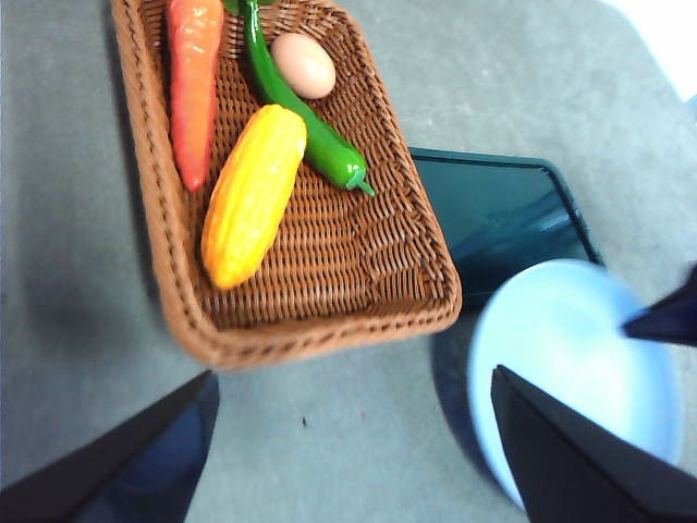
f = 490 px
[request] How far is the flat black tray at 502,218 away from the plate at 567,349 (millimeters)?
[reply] Approximately 144 millimeters.
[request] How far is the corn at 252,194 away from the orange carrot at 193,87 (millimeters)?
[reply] Approximately 89 millimeters.
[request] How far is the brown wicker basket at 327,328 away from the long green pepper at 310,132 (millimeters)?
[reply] Approximately 170 millimeters.
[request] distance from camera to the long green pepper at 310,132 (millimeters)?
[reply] 378 millimeters from the camera.
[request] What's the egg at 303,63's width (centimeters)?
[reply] I'd say 4.1 centimeters.
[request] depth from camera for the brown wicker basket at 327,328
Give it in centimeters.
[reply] About 27.9 centimeters from the camera.
